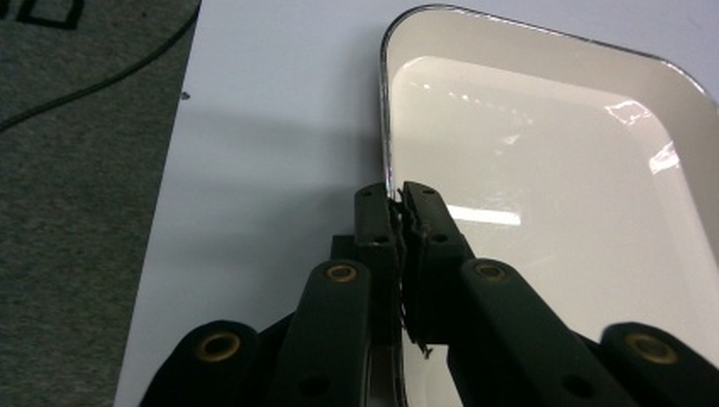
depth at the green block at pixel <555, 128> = No green block in this image.
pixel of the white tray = <541, 195>
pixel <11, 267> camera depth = 60 cm.
